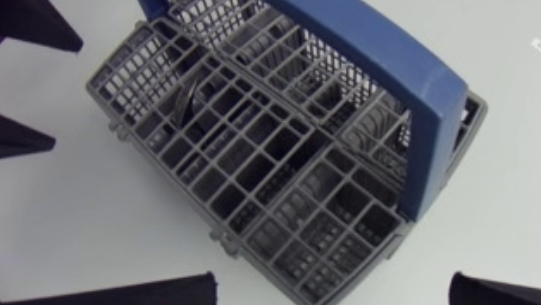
1. What is the range offset of the point at (195,135) behind the point at (457,293) (metres)? Round it.
0.12 m.
2. Estimate how far from the lens the point at (166,9) is. In metres, please. Round it.
0.26 m.
3. camera to the point at (250,121) distance pls
In metres, please. Round it.
0.22 m.
4. Is the point at (262,33) more distant from the camera than 0.2 m? Answer yes or no.
Yes.
